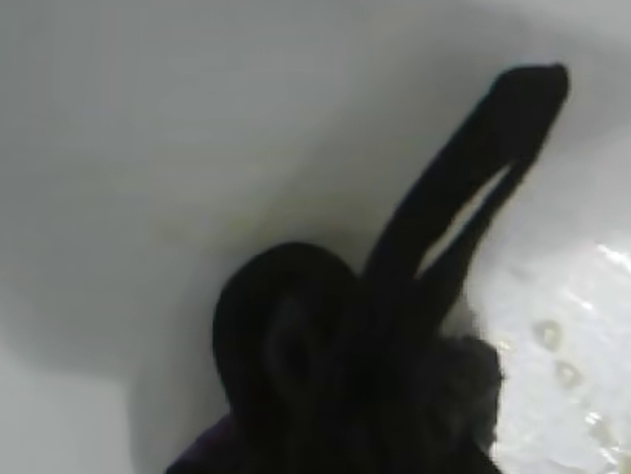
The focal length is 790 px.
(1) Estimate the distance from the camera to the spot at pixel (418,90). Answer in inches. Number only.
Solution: 4.5
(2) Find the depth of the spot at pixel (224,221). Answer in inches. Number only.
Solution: 4.8
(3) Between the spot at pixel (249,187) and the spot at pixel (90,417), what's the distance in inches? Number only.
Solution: 2.0
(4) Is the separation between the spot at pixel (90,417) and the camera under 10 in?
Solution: yes
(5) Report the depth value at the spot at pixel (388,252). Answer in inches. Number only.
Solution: 4.9
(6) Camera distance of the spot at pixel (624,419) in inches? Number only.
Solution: 5.3
